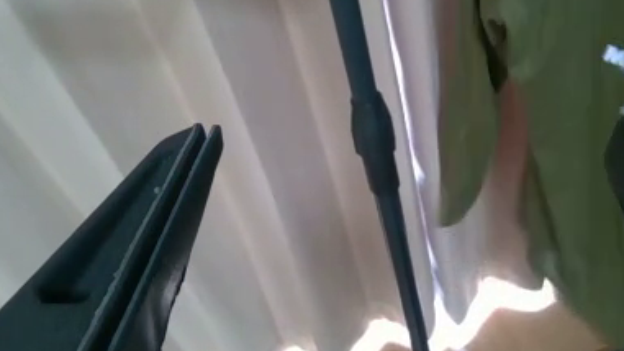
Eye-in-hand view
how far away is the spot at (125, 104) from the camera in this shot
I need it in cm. 70.1 cm
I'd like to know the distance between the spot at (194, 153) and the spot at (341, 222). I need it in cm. 85.2 cm
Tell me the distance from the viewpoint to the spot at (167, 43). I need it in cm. 68.2 cm
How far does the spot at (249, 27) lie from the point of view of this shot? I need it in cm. 68.5 cm
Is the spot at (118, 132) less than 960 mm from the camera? yes
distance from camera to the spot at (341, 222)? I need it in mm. 969 mm
